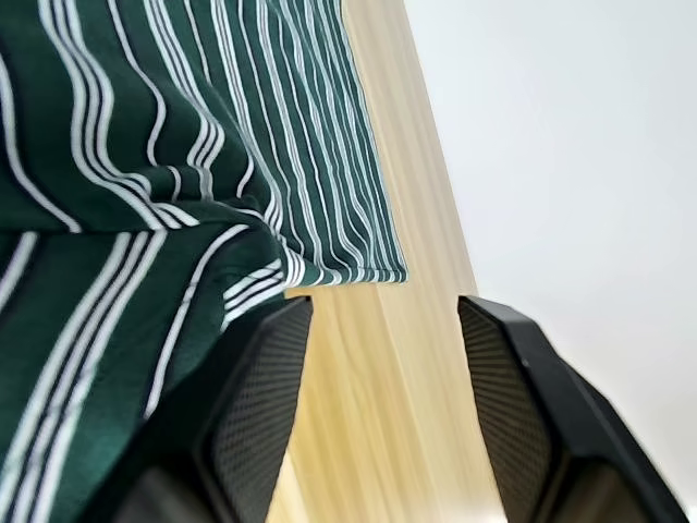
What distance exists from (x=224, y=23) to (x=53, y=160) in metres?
0.158

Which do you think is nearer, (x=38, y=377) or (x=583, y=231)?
(x=38, y=377)

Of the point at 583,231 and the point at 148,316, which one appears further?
the point at 583,231

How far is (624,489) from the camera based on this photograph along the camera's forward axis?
0.156 feet

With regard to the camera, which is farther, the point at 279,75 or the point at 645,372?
the point at 645,372

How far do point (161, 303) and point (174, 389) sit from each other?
66 millimetres

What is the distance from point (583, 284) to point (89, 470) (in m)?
0.701

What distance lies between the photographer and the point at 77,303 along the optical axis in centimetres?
9.9

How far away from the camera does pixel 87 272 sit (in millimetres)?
102

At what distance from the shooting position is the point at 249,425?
6.2 cm

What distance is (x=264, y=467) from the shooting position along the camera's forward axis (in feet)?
0.224

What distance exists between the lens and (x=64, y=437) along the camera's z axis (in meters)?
0.093

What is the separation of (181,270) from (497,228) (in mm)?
628

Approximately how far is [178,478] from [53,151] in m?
0.111

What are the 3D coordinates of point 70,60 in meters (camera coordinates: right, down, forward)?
(-0.097, -0.075, 0.111)

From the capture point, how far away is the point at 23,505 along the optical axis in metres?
0.084

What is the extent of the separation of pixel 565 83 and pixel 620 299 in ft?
1.246

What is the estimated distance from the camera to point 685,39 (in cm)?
47.4

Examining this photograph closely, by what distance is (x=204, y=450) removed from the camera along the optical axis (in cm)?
4.9

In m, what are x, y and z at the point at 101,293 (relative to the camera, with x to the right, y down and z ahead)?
(-0.079, 0.004, 0.103)

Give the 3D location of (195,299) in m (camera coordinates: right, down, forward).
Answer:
(-0.058, 0.007, 0.121)

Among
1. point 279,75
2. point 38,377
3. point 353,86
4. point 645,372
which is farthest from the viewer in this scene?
point 645,372

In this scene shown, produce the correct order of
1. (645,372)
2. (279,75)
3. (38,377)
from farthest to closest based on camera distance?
(645,372)
(279,75)
(38,377)
